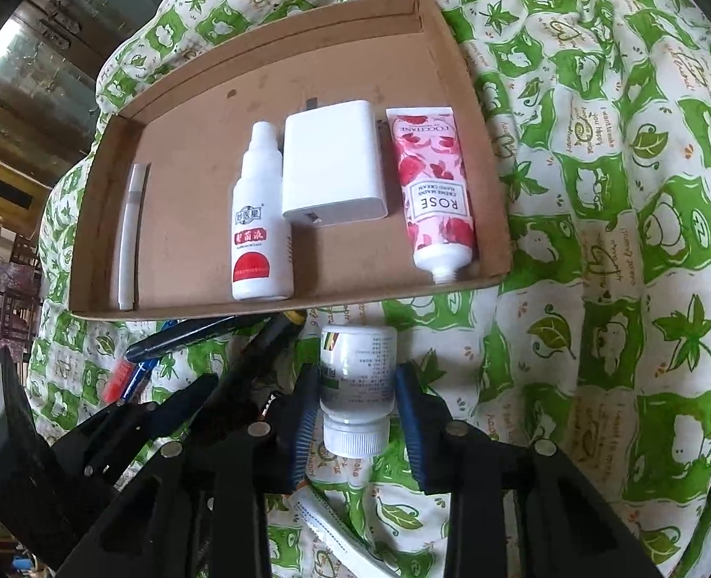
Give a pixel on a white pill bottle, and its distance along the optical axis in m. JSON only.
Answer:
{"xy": [355, 383], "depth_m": 0.109}

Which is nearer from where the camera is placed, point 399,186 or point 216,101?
point 399,186

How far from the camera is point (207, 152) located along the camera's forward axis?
17.9 cm

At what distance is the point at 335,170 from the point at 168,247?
0.439 ft

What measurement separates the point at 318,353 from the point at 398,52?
0.20m

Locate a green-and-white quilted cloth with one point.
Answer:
(623, 209)

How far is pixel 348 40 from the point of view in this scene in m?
0.17

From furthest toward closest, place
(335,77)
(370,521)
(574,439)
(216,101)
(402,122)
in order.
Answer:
(216,101) → (335,77) → (402,122) → (370,521) → (574,439)

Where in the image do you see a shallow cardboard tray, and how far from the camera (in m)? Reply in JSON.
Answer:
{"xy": [498, 238], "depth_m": 0.100}

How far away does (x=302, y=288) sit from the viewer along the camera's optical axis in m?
0.15

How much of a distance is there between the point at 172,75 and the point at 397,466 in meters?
0.33

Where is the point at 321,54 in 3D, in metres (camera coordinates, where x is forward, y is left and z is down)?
(0.171, 0.026, -0.176)

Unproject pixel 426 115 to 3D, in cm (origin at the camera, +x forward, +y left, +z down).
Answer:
(14.2, -3.9, -9.7)

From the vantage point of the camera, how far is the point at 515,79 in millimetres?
137

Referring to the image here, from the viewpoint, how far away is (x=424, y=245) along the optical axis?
0.12 meters

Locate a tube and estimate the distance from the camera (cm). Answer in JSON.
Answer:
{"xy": [353, 549], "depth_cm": 10.5}

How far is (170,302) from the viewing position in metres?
0.17

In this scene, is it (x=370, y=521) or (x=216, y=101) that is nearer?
(x=370, y=521)

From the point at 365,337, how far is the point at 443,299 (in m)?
0.05

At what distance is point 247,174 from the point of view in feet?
0.44

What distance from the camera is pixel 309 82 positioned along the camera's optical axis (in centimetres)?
16.6
